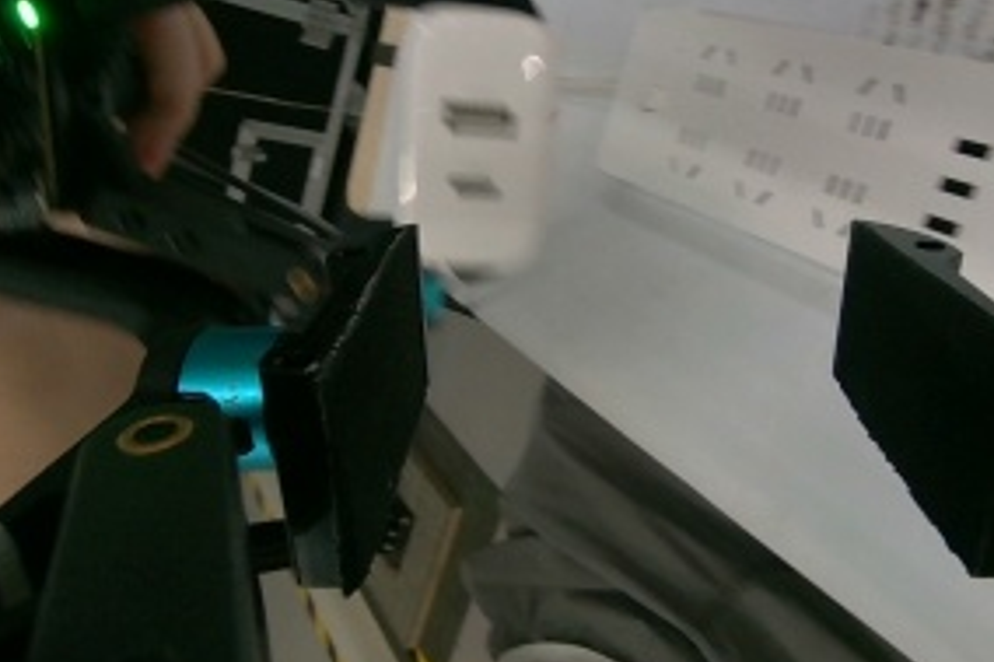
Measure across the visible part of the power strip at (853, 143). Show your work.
Real size ≈ 8.8 cm
Edges: (829, 267), (874, 44)
Size in pixels = √((874 − 829)² + (267 − 44)²) = 227 px
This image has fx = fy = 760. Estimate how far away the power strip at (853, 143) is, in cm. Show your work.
Distance = focal length × real size ÷ size in pixels = 760 × 8.8 ÷ 227 = 29.5 cm
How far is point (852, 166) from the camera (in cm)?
29.7
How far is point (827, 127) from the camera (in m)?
0.306
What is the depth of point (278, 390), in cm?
7.0
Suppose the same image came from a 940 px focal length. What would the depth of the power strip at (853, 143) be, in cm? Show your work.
Distance = focal length × real size ÷ size in pixels = 940 × 8.8 ÷ 227 = 36.4 cm
